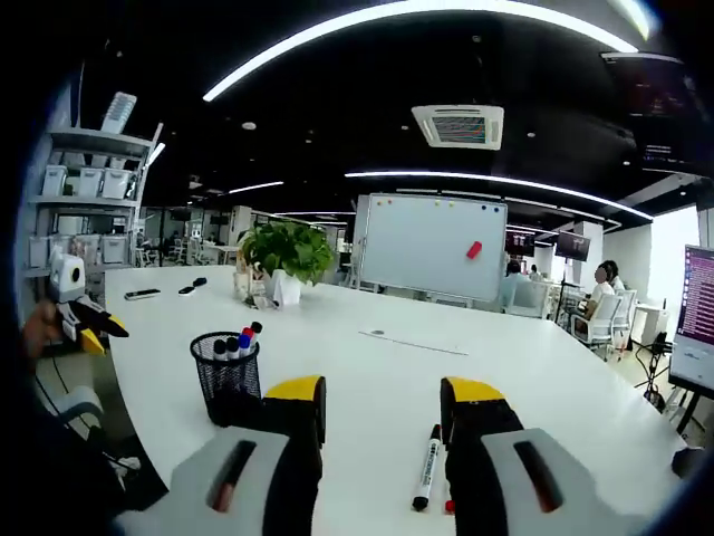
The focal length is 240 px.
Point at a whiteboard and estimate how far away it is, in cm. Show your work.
Pixel: (420, 235)
Endpoints: (428, 290), (441, 197)
Apparent span = sqrt((441 - 428)^2 + (290 - 197)^2) = 94 px
Physical span ≈ 58.1 cm
Distance from the camera = focal length * physical span / apparent span = 240 * 58.1 / 94 = 148.3 cm
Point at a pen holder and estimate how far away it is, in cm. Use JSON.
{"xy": [229, 382], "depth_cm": 19.7}
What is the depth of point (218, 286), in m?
0.924
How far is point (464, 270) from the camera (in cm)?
132.5
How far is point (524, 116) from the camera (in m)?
1.815
